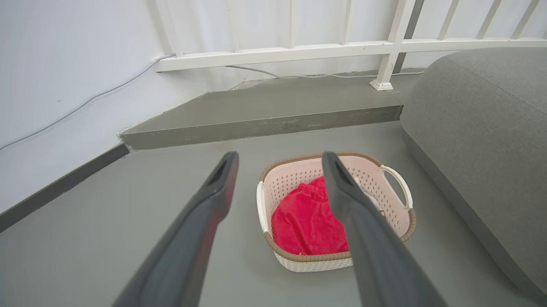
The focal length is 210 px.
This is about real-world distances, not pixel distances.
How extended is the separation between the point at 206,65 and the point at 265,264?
63.7 cm

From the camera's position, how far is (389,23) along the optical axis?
811 mm

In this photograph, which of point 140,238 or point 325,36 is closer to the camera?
point 140,238

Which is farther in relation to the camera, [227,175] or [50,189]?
[50,189]

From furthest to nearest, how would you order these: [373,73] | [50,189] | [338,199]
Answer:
1. [373,73]
2. [50,189]
3. [338,199]

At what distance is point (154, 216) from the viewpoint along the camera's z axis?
1.813 ft

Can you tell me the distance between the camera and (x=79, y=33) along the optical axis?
0.51 m

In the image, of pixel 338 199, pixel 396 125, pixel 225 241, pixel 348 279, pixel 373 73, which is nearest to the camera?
pixel 338 199

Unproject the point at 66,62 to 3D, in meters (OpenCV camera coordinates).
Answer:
(-0.537, -0.216, 0.511)

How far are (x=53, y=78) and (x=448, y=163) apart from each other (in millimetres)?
988

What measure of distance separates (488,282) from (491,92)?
384 millimetres

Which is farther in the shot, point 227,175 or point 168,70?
point 168,70

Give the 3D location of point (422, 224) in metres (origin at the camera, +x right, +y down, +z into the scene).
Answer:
(0.364, 0.192, 0.497)

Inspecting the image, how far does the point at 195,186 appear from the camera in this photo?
0.62 meters

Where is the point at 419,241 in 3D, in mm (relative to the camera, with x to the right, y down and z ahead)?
(337, 221, 469)

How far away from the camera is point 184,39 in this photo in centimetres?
72.9

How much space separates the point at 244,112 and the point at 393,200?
1.808 feet

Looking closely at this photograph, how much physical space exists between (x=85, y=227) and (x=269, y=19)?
2.785ft

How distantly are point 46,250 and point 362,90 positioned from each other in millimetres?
1136

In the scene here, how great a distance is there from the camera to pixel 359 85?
909 mm

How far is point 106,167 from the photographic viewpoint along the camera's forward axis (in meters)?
0.69

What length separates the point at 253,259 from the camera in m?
0.46

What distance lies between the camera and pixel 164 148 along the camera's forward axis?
753mm
